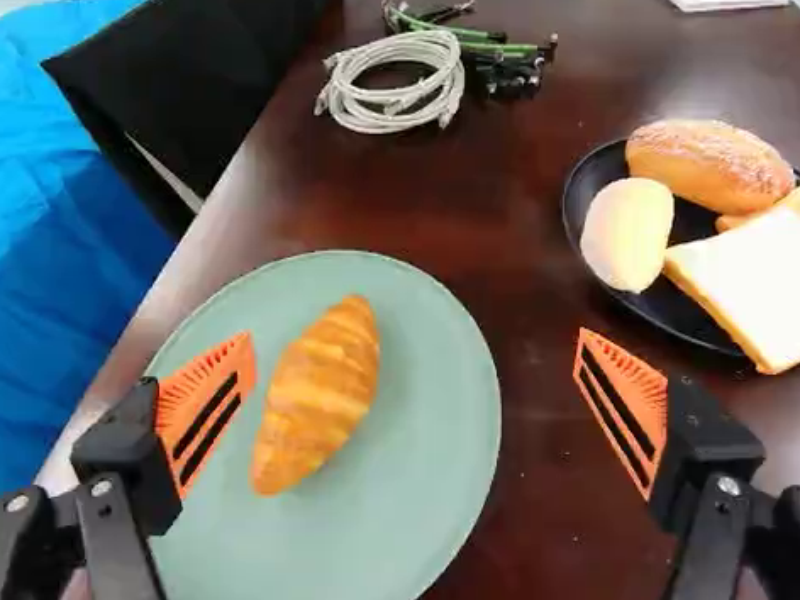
(1) If a gradient fades the image to black at its top edge, which of the browned oblong bun or the croissant would be dimmed more?
Solution: the browned oblong bun
(2) If the box drawn around the croissant is expanded until it covers the browned oblong bun too, which vertical edge of the box stays where it was, the left or right one?
Solution: left
(3) To close the gap between the browned oblong bun and the croissant by moving only the croissant, which way should the arm slide it in the image, right or left?
Solution: right
(4) If the photo is trimmed a little at a time from the bottom, which of the browned oblong bun or the croissant gets cut off first?
Solution: the croissant
(5) Suppose the picture is shown in a mirror. Does the pale roll then appear on the left?
Solution: yes
(6) In which direction, left or right, would the pale roll travel across the frame if it were brought toward the middle?
Solution: left
